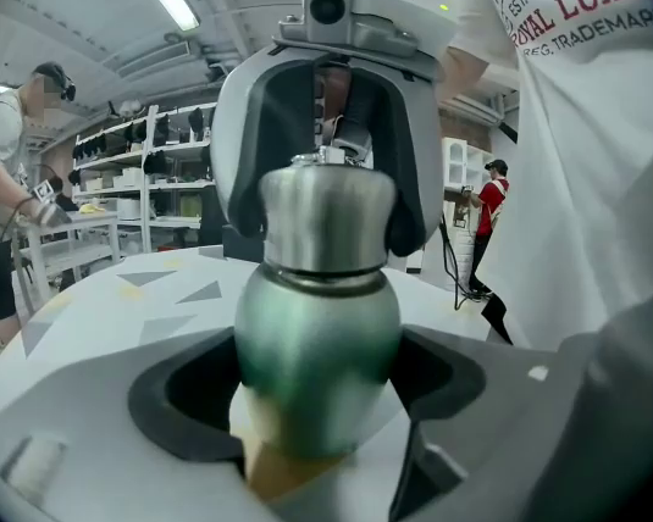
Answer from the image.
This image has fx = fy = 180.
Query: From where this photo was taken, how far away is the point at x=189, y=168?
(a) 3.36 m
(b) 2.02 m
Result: (b)
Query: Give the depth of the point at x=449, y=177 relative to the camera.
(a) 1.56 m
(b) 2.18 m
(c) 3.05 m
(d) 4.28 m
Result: (b)
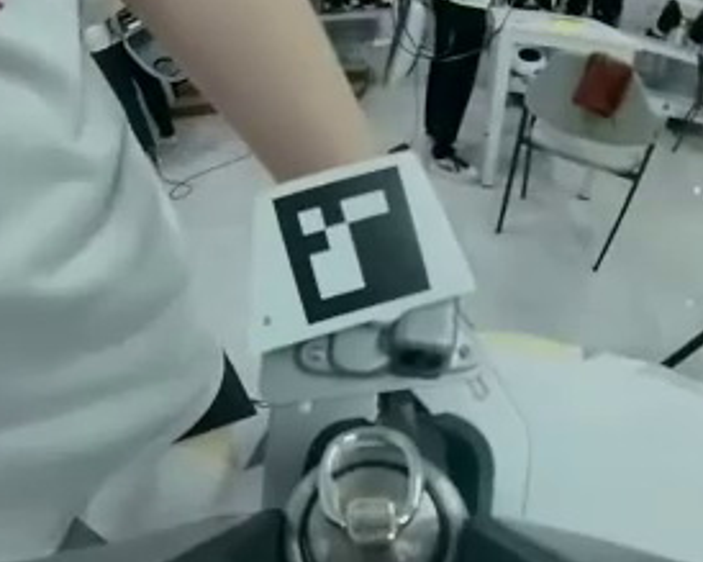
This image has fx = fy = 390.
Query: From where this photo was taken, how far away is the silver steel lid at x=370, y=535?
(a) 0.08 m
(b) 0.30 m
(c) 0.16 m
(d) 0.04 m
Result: (a)
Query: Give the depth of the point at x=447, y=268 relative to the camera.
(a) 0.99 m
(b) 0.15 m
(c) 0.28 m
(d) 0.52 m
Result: (b)
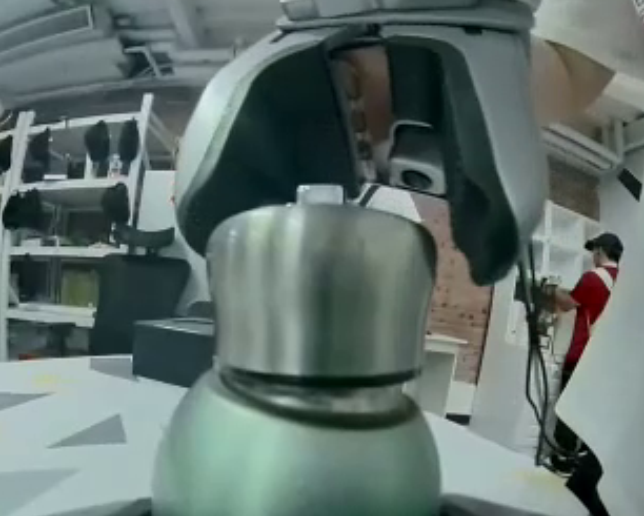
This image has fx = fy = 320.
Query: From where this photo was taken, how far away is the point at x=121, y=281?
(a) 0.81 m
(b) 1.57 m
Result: (b)
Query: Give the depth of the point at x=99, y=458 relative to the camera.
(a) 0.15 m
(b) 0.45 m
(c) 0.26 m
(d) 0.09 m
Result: (a)
